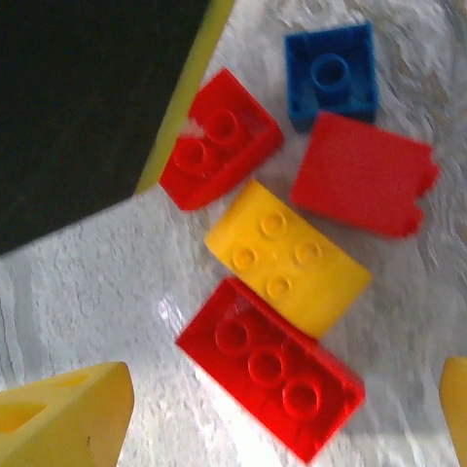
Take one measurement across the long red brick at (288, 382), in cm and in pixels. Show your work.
True span ≈ 6.4 cm
Opposite edges: (202, 306), (338, 426)
Span in the image = √((338 - 202)² + (426 - 306)²) = 181 px
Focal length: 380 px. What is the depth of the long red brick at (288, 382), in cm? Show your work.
Distance = focal length · true span / span in the image = 380 · 6.4 / 181 = 13.4 cm
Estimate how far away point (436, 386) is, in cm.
14.3
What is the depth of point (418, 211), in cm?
12.0
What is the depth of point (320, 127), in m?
0.126
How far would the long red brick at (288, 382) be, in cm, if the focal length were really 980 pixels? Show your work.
Distance = focal length · true span / span in the image = 980 · 6.4 / 181 = 34.7 cm
